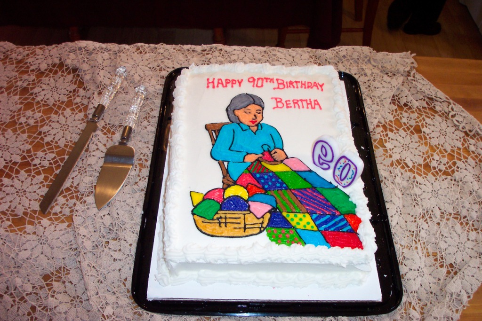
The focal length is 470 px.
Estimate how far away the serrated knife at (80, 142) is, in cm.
85.6
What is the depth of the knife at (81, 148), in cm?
85.6
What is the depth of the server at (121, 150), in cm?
83.9
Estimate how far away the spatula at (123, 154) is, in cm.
83.9
